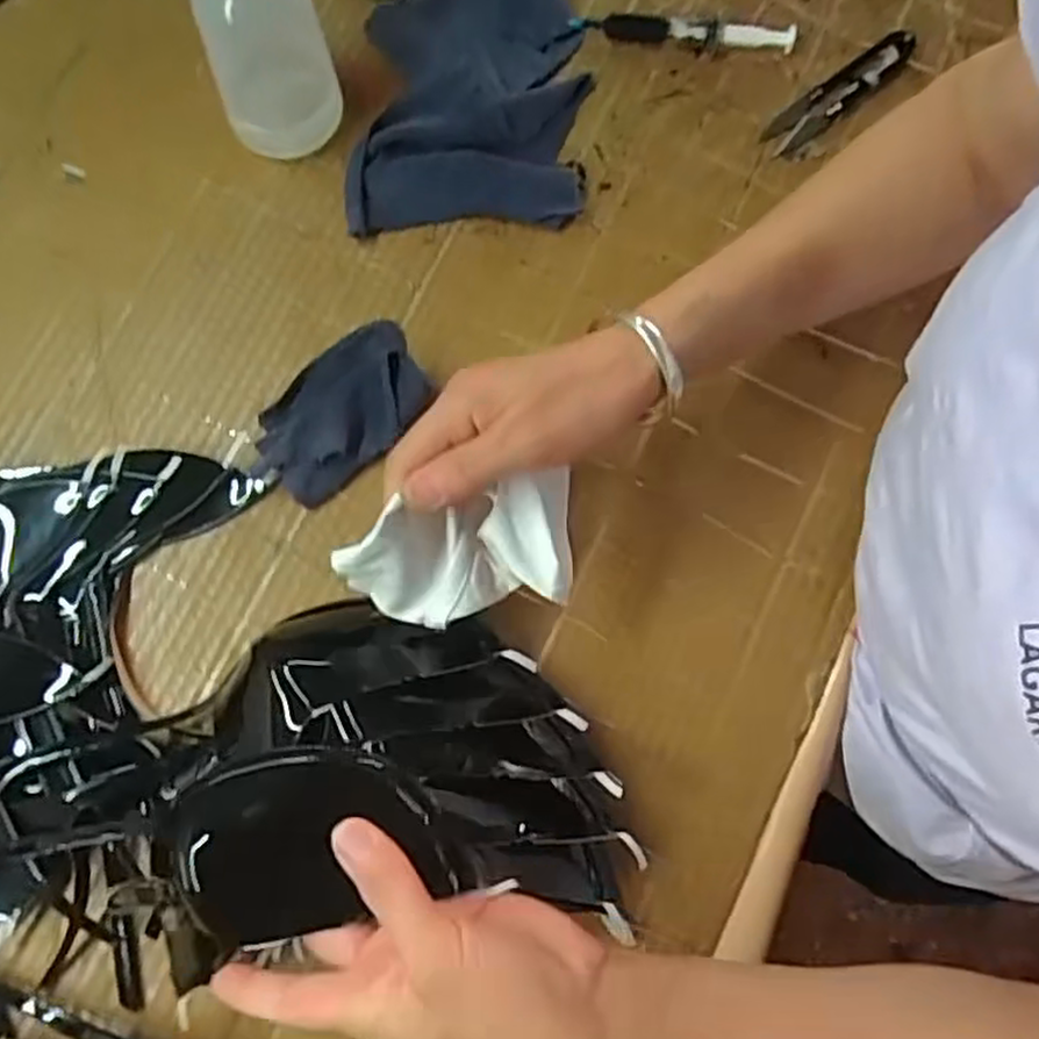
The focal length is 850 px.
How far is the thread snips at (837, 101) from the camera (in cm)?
48.2
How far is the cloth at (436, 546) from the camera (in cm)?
38.1
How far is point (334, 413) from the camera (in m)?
0.437
